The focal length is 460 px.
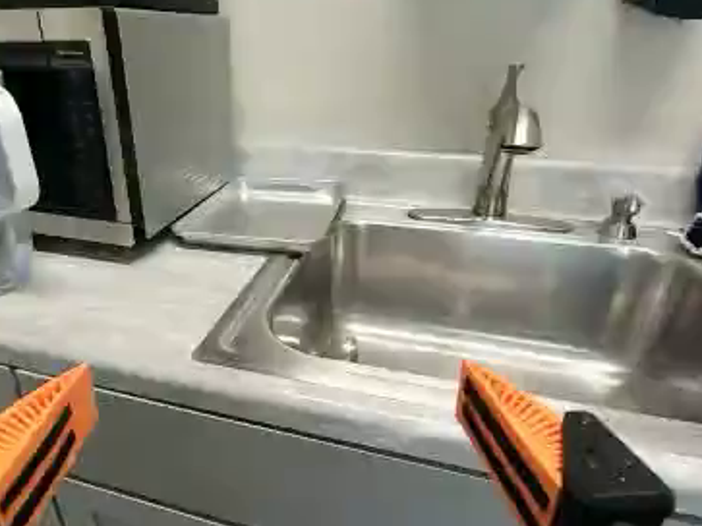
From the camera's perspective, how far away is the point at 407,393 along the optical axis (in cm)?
42.0

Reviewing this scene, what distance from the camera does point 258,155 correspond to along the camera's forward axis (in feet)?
3.00

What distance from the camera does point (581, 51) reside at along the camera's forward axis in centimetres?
80.0

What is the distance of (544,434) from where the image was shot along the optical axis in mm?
143

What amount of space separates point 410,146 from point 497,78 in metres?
0.17

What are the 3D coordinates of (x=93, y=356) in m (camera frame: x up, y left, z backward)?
(-0.095, 0.258, -0.427)

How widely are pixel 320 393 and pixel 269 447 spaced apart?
7.6 cm

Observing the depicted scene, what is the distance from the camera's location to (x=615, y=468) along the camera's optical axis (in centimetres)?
12.6

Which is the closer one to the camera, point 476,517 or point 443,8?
point 476,517

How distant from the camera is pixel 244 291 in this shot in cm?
55.8

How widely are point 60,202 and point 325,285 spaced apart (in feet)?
1.34

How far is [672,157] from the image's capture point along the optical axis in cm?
84.7

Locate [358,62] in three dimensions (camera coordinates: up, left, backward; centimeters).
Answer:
(35.8, -1.0, -84.5)

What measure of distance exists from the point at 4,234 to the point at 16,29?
0.788 ft

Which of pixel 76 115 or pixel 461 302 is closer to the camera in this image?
pixel 76 115

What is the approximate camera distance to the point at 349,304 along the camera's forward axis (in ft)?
2.72

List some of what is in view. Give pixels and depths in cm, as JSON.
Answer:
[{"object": "counter", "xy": [128, 331], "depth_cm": 46.7}, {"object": "steel sink", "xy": [546, 312], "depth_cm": 80.2}, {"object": "faucet", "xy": [503, 144], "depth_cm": 58.4}, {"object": "microwave", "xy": [167, 109], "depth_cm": 61.1}]

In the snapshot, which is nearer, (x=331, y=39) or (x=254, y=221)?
(x=254, y=221)
